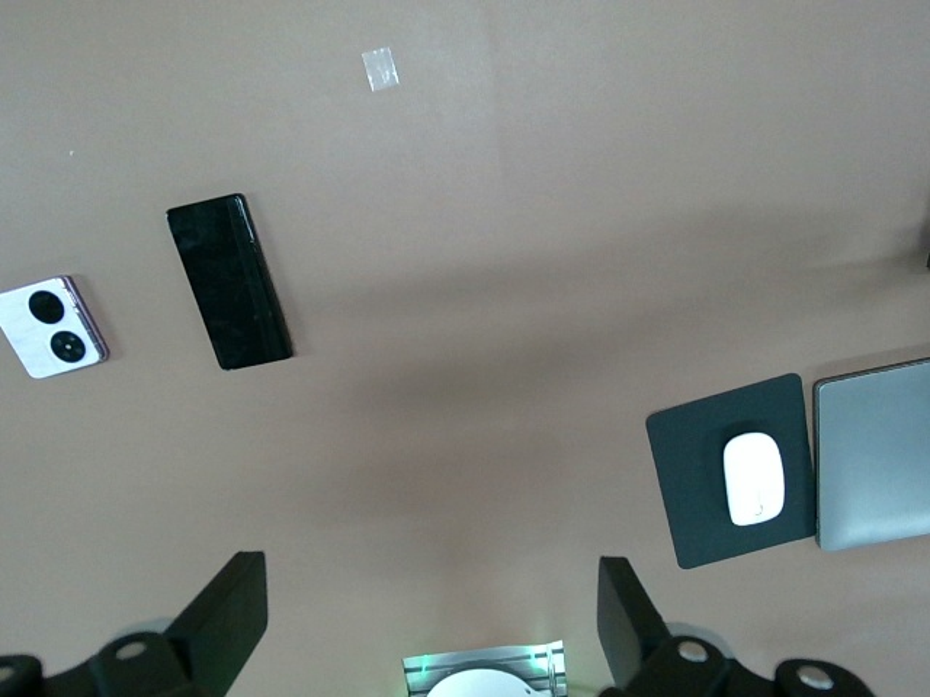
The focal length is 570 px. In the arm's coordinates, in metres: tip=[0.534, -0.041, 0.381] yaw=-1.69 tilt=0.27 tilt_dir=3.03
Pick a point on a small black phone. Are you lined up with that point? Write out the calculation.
Small black phone: pixel (214, 235)
Where the gripper would land: (456, 276)
Offset right in the image ≈ -0.217 m
Offset up in the image ≈ 0.045 m
Image right, in the arm's axes = (cos(yaw), sin(yaw)) = (cos(-1.69), sin(-1.69)) = (-0.119, -0.993)
Image up, in the arm's axes = (-sin(yaw), cos(yaw)) = (0.993, -0.119)
Move = offset right × image right + offset up × image up = -0.217 × (-0.119, -0.993) + 0.045 × (0.993, -0.119) = (0.071, 0.210) m
Target = tip + move = (0.534, -0.041) + (0.071, 0.210) = (0.605, 0.169) m
Length of the move = √(0.071² + 0.210²) = 0.222 m
Lined up (within 0.02 m)? 0.222 ≥ 0.02, so no
